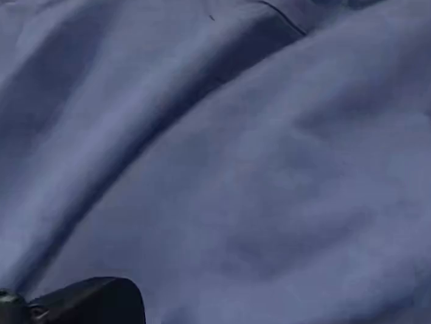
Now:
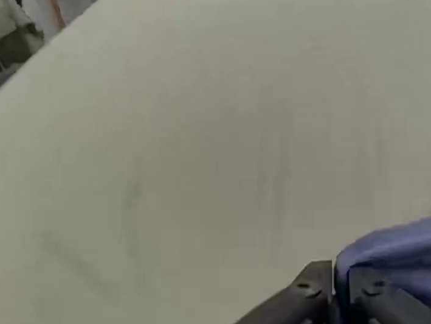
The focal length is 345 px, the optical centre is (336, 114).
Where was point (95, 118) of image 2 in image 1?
out of view
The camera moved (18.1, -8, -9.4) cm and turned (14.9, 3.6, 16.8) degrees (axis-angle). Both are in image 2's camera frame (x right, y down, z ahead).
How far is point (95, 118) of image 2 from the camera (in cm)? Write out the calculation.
In image 1: out of view, so can't triangulate
Depth ≈ 39.4 cm
